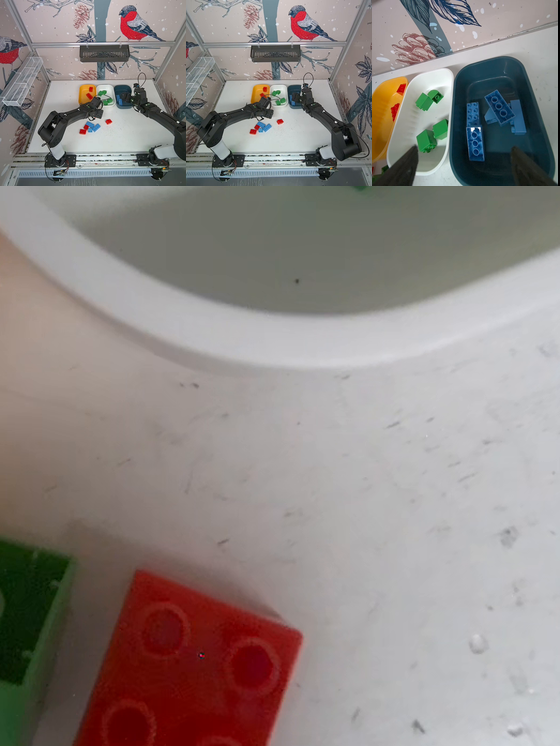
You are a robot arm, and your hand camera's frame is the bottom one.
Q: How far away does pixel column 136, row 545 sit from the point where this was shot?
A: 14.2cm
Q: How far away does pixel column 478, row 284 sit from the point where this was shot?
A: 8.6cm
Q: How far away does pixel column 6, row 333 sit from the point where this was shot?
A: 14.1cm
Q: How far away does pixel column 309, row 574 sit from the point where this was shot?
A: 14.7cm
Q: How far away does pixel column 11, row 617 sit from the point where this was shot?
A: 12.5cm
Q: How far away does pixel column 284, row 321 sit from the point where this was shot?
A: 8.2cm
